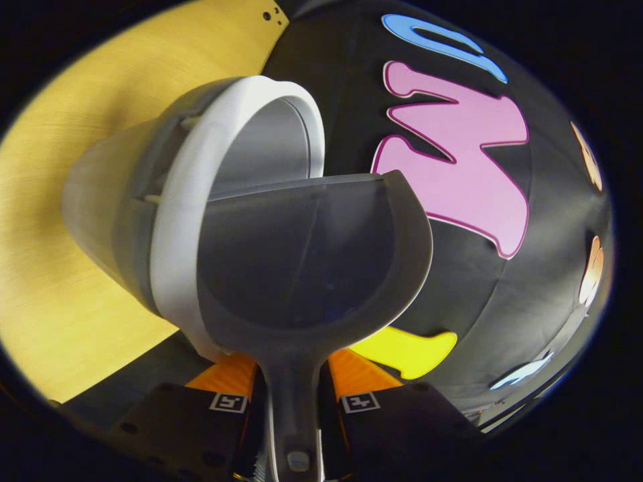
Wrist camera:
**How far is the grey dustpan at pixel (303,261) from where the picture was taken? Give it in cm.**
15.4 centimetres

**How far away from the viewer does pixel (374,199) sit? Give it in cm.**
17.1 centimetres

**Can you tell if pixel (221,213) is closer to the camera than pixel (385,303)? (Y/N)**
N

